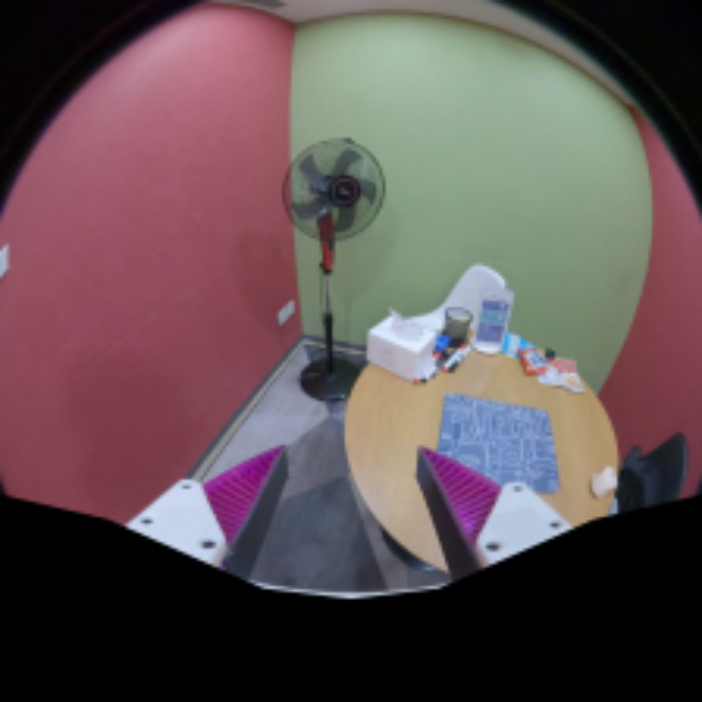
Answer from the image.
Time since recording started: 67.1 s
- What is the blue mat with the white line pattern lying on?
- The round wooden table
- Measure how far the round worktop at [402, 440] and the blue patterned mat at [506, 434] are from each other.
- approximately 246 millimeters
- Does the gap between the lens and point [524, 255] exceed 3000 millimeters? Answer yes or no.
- no
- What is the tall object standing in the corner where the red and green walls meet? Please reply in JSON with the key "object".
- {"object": "standing fan"}
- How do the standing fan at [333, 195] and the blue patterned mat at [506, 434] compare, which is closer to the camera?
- the blue patterned mat
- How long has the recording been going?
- The recording has been going for 67.1 seconds.
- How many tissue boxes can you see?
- One
